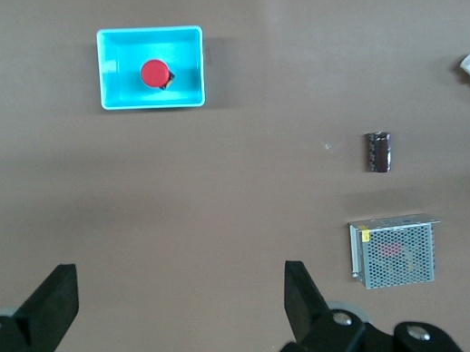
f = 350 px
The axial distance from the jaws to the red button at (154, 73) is 0.323 m.
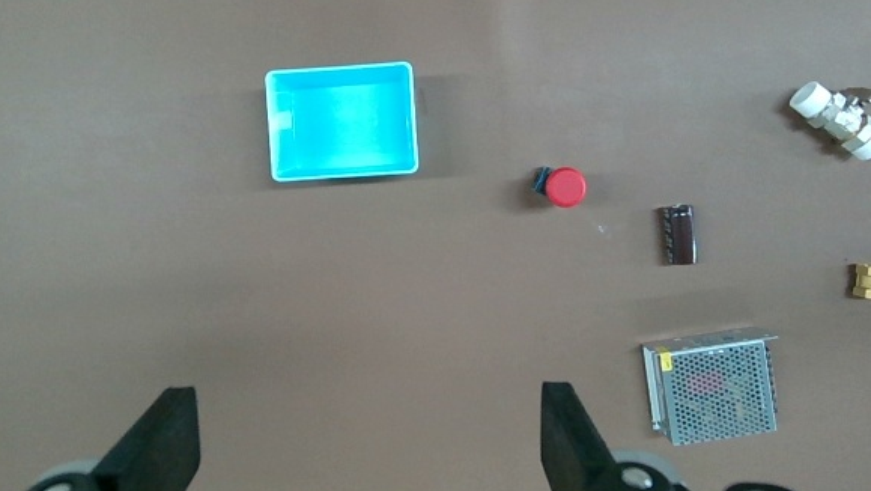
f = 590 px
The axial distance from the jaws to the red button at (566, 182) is 0.398 m.
